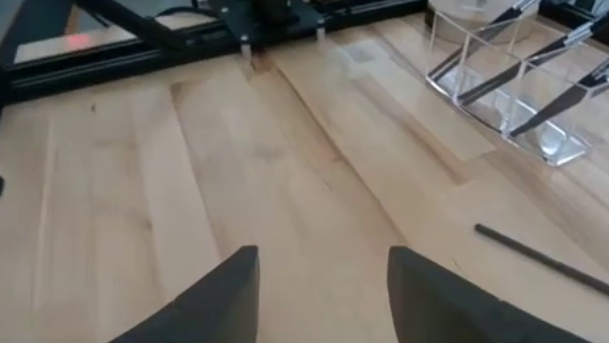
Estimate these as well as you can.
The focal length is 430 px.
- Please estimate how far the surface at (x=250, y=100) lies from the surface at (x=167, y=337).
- 45 cm.
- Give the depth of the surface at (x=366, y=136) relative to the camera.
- 43 cm.
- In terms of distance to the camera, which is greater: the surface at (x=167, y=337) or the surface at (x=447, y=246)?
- The surface at (x=447, y=246).
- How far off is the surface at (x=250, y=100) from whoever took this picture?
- 49 cm.
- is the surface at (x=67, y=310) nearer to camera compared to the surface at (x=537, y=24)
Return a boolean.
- True
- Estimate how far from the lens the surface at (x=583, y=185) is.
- 37 cm.
